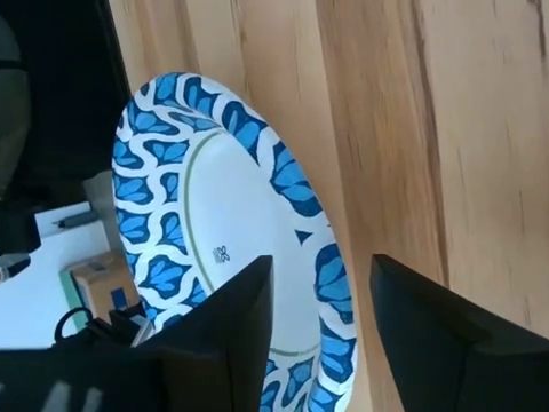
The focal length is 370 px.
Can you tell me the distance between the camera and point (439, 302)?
0.07 m

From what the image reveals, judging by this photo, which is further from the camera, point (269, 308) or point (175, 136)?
point (175, 136)

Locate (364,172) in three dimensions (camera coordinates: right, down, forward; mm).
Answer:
(37, -14, 153)

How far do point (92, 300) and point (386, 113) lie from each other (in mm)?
2903

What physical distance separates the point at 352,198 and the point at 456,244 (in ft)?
0.15

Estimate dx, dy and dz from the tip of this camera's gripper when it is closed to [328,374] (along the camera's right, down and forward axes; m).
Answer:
(0.004, 0.043, 0.025)

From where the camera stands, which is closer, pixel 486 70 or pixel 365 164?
pixel 486 70

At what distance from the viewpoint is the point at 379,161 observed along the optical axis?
14.6 cm

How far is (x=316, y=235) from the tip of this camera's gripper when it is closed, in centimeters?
1.5

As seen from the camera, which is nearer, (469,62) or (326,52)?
(469,62)

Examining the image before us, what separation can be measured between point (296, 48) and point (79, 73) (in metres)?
0.56

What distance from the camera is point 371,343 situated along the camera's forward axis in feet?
0.58

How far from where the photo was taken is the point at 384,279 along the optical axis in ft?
0.29

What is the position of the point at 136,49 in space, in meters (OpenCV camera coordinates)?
(-0.095, -0.108, 0.260)

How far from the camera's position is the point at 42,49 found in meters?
0.56

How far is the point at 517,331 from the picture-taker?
0.06 meters

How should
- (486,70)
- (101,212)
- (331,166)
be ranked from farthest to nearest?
(101,212), (331,166), (486,70)

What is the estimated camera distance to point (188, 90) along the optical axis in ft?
0.49

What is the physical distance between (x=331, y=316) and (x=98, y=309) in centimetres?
290.9

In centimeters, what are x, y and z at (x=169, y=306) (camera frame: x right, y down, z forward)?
(-6.9, 6.7, 25.0)

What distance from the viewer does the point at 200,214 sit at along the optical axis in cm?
24.6

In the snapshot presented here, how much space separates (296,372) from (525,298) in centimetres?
11.5

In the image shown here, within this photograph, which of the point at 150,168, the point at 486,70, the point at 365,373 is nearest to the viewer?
the point at 486,70

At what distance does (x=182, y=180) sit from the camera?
237 millimetres

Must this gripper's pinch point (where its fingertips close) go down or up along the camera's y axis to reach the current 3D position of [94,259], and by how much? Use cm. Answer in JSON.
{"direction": "down", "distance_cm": 39.8}

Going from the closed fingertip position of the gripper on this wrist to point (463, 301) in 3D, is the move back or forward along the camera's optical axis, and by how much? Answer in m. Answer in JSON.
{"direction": "back", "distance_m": 0.036}

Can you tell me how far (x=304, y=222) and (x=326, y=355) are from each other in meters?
0.05
